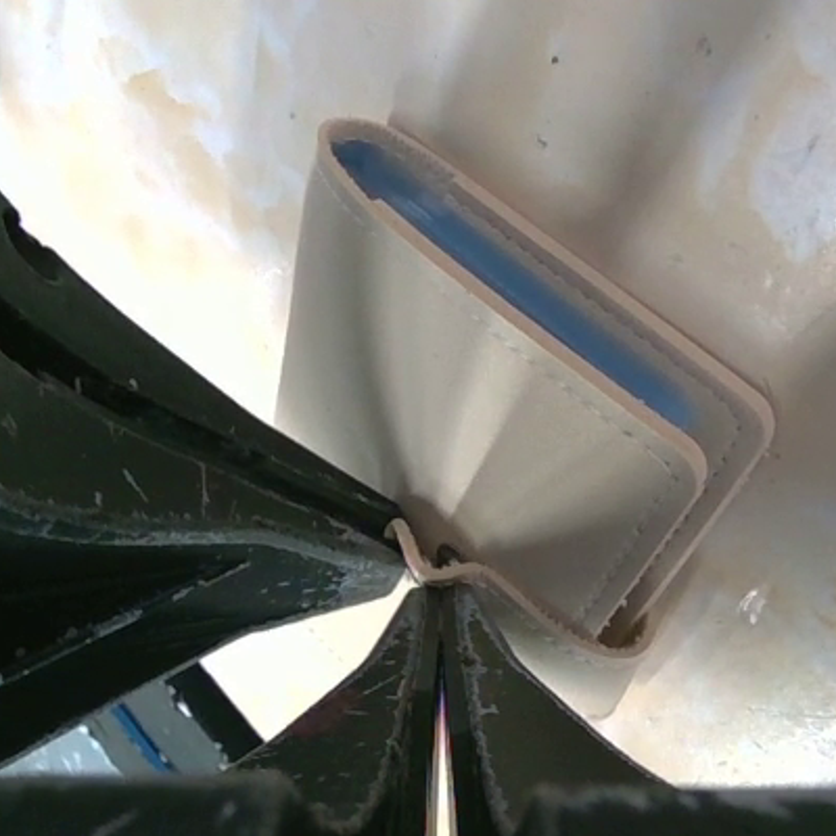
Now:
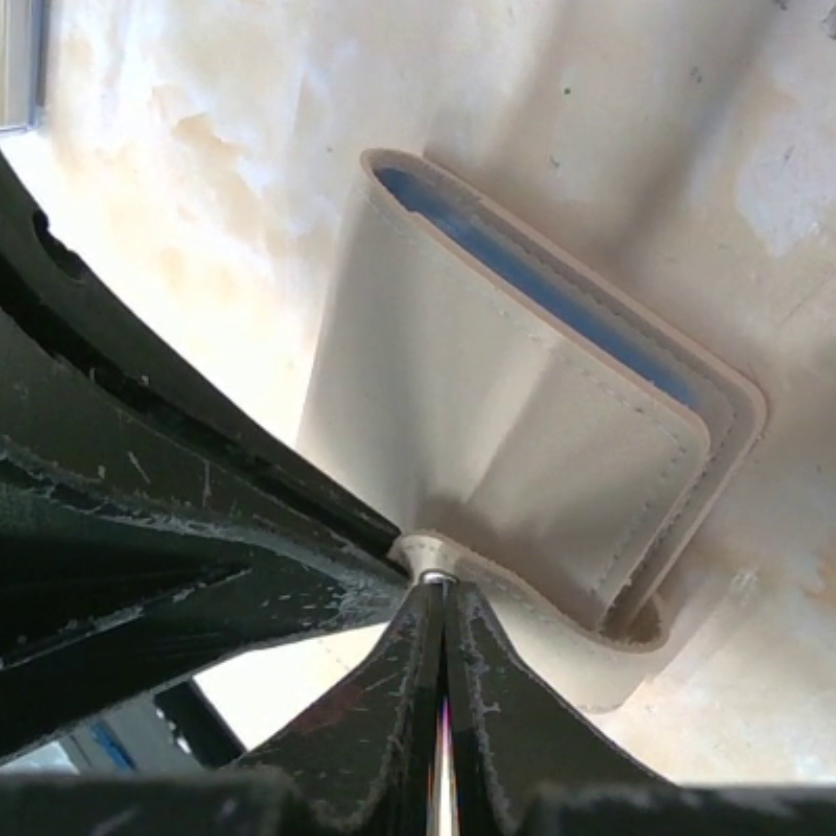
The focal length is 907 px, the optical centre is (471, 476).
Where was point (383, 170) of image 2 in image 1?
[345, 144]
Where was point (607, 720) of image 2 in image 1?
[604, 724]
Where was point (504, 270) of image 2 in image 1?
[487, 266]
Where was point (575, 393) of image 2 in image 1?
[558, 410]
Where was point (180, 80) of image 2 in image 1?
[128, 32]
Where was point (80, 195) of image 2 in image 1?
[34, 153]
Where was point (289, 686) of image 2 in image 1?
[283, 664]
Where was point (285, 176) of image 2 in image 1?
[246, 143]
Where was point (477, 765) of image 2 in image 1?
on the gripper
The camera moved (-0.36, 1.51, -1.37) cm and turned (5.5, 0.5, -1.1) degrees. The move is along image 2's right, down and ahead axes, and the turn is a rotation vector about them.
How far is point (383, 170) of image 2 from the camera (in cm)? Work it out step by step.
In image 1: (345, 144)
Lens distortion: small
Corrected for the turn = (345, 144) rotated by (-5.5, -0.5, 1.1) degrees = (346, 237)
Shift in y = 237 - 170 = 67 px
Pixels from centre = 237 - 476 = -239 px
Depth = (focal length * move down - pixels from centre * move ahead) / shift = (907 * 1.51 - (-239) * (-1.37)) / 67 = (1369.57 - 327.43) / 67 = 1042.14 / 67 = 15.6 cm
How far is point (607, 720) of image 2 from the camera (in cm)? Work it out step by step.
In image 1: (604, 724)
Lens distortion: small
Corrected for the turn = (604, 724) rotated by (-5.5, -0.5, 1.1) degrees = (594, 823)
Shift in y = 823 - 720 = 103 px
Pixels from centre = 823 - 476 = 347 px
Depth = (focal length * move down - pixels from centre * move ahead) / shift = (907 * 1.51 - 347 * (-1.37)) / 103 = (1369.57 - (-475.39)) / 103 = 1844.96 / 103 = 17.9 cm
